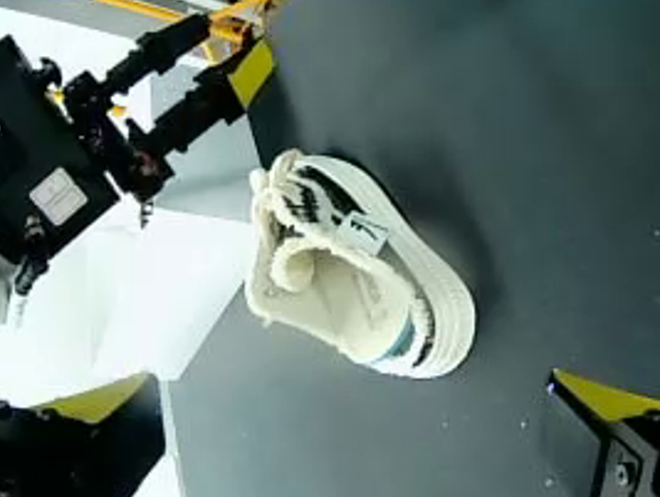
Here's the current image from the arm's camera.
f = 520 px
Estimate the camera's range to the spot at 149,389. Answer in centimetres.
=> Around 11.3 centimetres
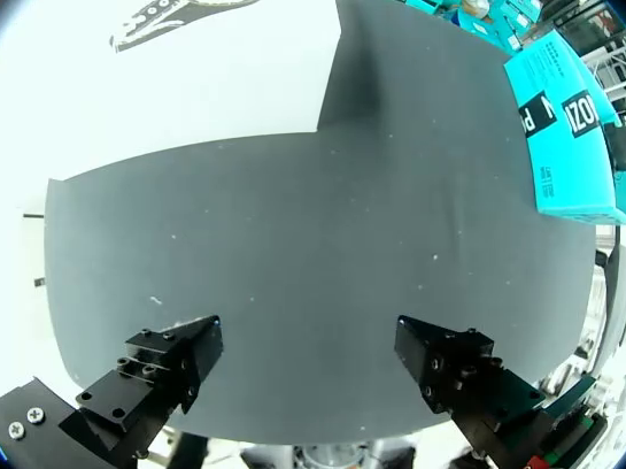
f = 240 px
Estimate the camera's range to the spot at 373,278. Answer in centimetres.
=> Around 23.9 centimetres
